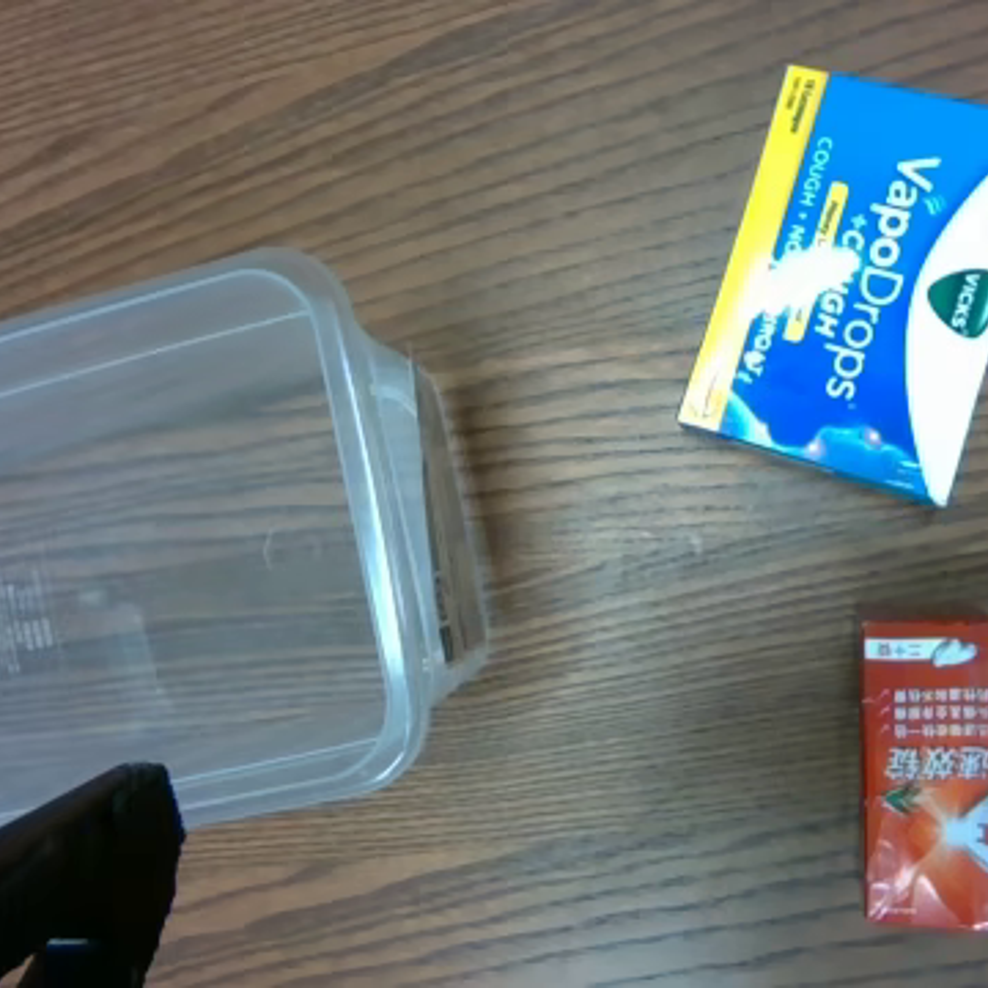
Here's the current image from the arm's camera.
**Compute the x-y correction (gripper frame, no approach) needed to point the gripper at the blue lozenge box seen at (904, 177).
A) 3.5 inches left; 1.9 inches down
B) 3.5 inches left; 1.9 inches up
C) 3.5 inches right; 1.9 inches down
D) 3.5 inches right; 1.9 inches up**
D

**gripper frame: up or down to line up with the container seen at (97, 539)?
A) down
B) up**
A

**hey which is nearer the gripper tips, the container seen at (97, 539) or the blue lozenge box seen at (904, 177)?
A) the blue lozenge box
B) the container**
A

